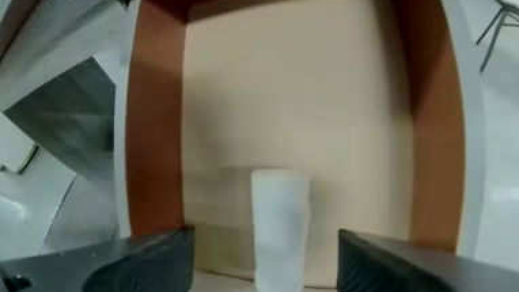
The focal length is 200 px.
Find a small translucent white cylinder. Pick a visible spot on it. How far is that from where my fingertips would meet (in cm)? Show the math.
Where the fingertips would meet: at (250, 230), depth ≈ 10.7 cm
Small translucent white cylinder: at (279, 231), depth ≈ 9.8 cm
Forward = object depth - fingertip depth = 9.8 - 10.7 = -0.9 cm
Right of the fingertips ≈ 1.5 cm
Down from the fingertips ≈ -0.4 cm
Straight-line distance = sqrt(forward^2 + right^2 + down^2) = sqrt((-0.9)^2 + 1.5^2 + (-0.4)^2) = 1.8 cm
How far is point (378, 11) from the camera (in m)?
0.12
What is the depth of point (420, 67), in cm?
9.6
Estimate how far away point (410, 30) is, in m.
0.10
